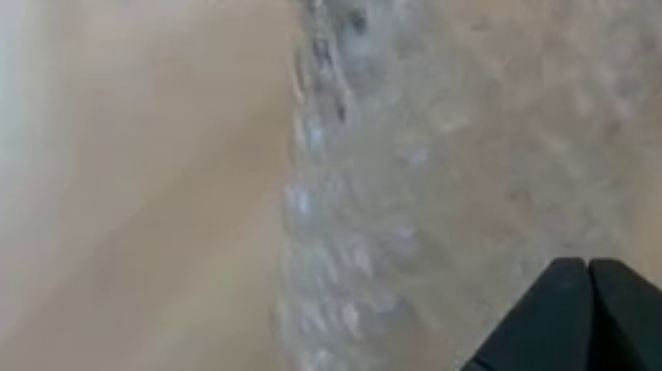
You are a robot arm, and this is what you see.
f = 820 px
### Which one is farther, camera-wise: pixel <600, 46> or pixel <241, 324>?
Pixel <241, 324>.

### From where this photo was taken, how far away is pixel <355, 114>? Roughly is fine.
About 11 cm.

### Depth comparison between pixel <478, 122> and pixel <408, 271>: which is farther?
Pixel <408, 271>.

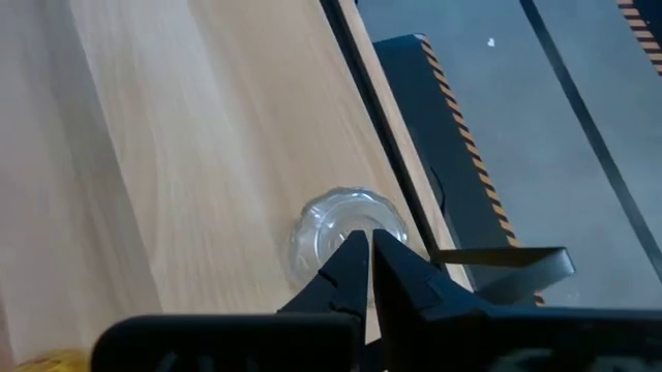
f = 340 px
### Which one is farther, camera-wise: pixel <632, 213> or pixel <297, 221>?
Pixel <632, 213>.

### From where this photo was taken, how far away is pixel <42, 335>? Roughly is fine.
About 25 cm.

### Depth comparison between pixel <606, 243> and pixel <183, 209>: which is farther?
Pixel <606, 243>.

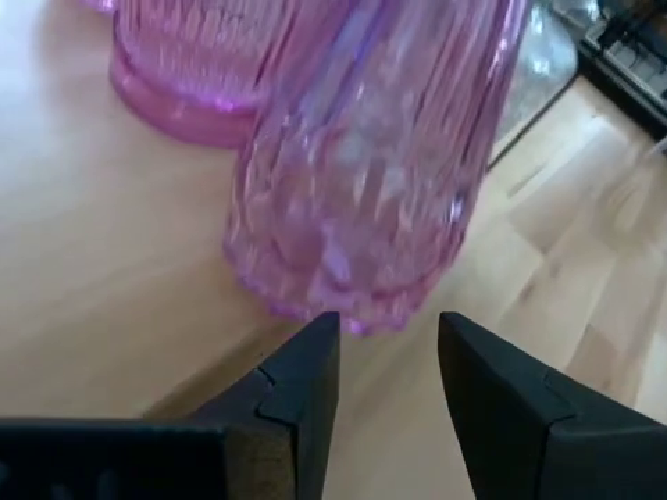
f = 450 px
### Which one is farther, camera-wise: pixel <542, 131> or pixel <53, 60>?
Pixel <542, 131>.

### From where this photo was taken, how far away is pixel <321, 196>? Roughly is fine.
About 10 cm.

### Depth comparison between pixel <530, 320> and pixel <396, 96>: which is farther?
Pixel <530, 320>.

